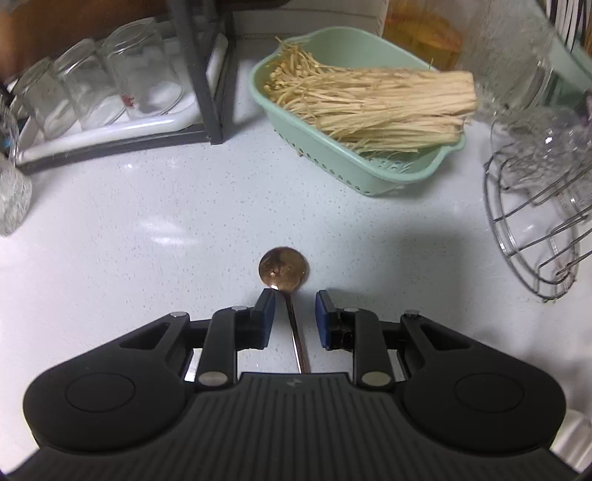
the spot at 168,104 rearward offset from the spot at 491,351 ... 155 millimetres.
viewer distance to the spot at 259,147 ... 216 millimetres.
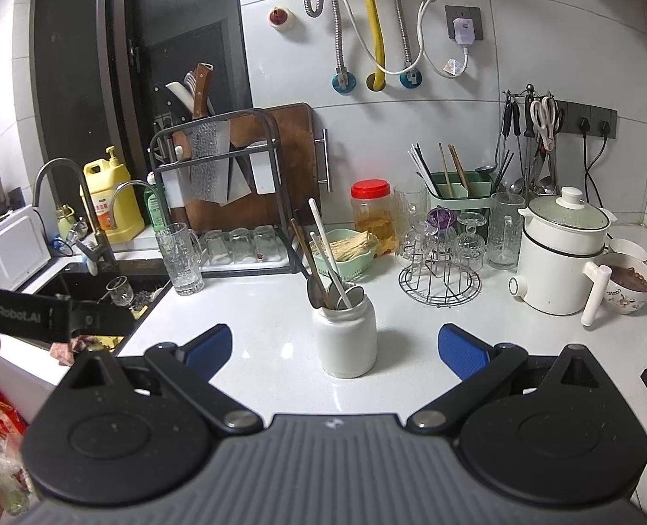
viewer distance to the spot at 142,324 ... 617 millimetres.
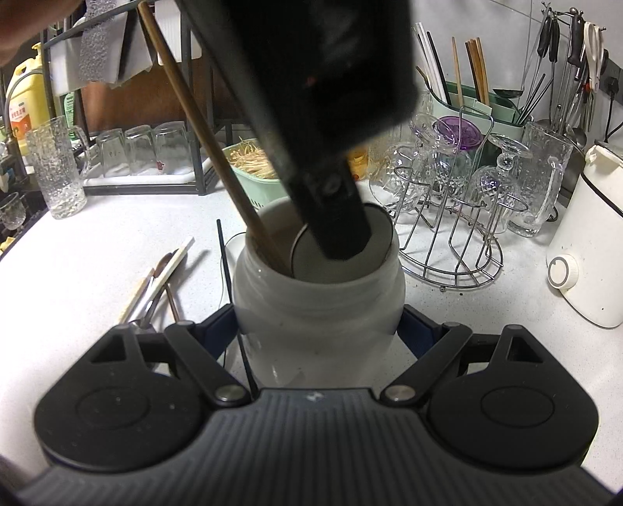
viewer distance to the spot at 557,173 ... 255 millimetres.
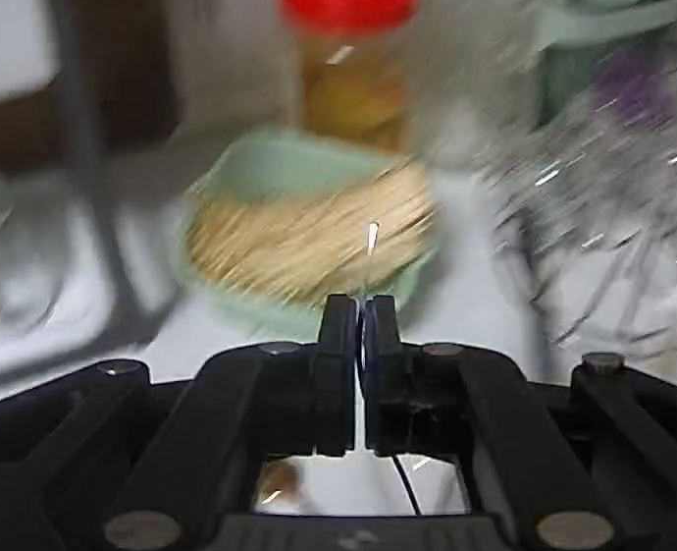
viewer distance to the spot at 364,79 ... 465 millimetres.
